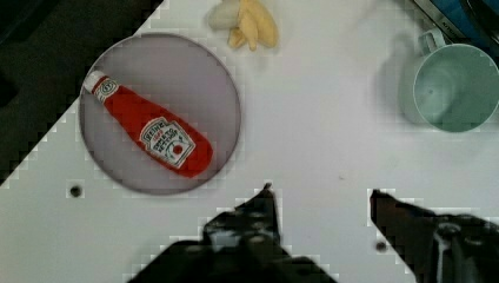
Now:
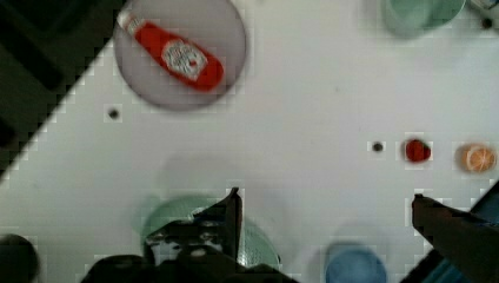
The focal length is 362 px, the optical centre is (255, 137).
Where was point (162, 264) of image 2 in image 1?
on the gripper
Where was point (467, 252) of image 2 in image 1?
on the gripper
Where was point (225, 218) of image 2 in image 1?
on the gripper
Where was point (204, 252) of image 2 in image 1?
on the gripper
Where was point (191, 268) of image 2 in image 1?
on the gripper
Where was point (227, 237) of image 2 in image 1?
on the gripper
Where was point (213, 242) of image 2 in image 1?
on the gripper
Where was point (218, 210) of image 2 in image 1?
on the gripper
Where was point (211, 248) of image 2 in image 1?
on the gripper
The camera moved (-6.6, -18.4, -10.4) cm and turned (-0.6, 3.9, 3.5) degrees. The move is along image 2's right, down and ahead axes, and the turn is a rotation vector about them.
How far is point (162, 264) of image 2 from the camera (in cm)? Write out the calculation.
Match in image 1: it moves with the camera, so can't triangulate
Depth: about 10.1 cm
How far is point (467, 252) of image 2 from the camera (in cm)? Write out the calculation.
Match in image 1: it moves with the camera, so can't triangulate
Depth: about 12.9 cm
